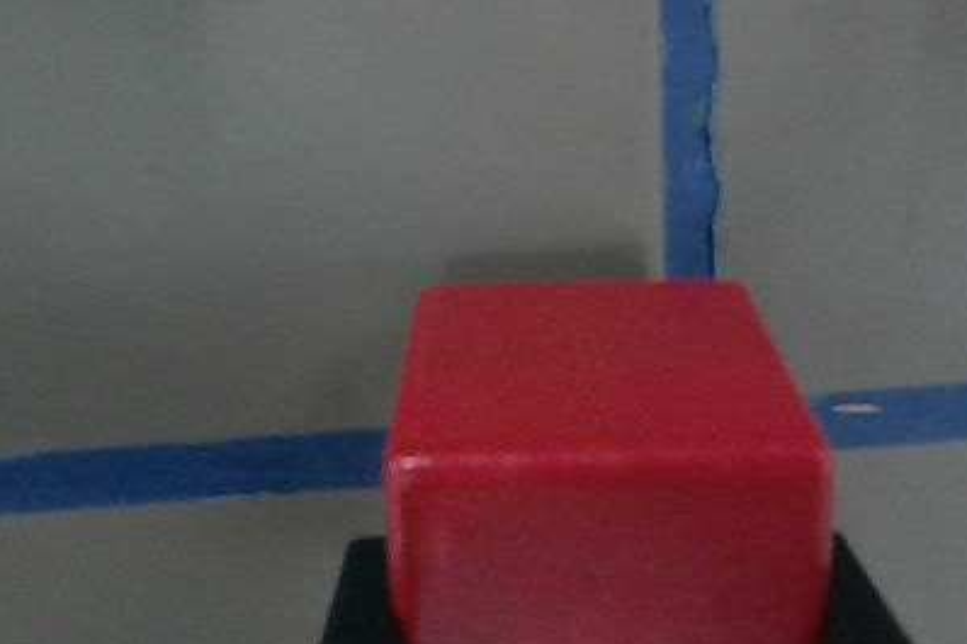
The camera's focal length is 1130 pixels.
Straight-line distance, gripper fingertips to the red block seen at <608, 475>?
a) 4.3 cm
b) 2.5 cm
a)
